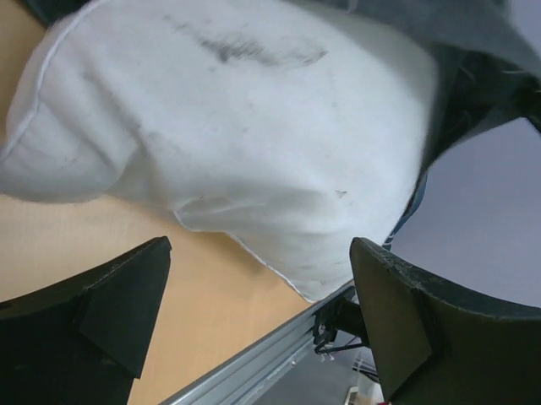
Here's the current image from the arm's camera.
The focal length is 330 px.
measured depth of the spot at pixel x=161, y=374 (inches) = 11.3
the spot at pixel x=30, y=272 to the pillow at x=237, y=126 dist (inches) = 5.5
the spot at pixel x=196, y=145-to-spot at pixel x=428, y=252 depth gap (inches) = 28.0
